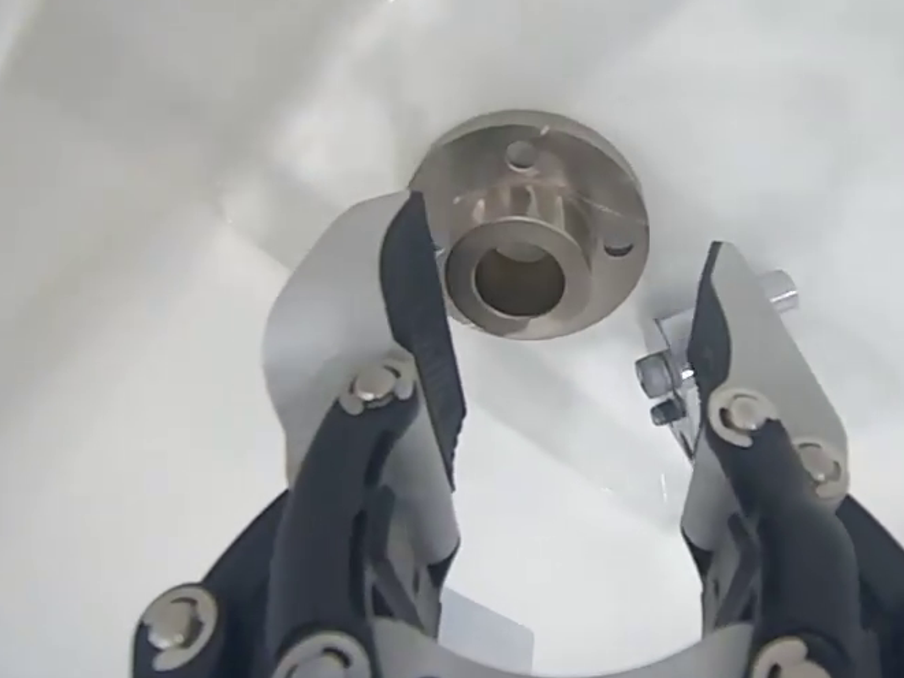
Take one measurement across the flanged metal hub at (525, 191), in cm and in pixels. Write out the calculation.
Actual span ≈ 4.9 cm
Edges: (498, 112), (574, 331)
Span in pixels = √((574 − 498)² + (331 − 112)²) = 232 px
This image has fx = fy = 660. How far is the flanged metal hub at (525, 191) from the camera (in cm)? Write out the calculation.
Depth = focal length × actual span / span in pixels = 660 × 4.9 / 232 = 13.9 cm
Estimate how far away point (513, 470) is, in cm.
19.3
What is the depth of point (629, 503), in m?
0.201
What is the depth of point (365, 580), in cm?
7.5
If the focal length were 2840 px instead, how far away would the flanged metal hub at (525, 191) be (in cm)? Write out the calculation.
Depth = focal length × actual span / span in pixels = 2840 × 4.9 / 232 = 60.0 cm
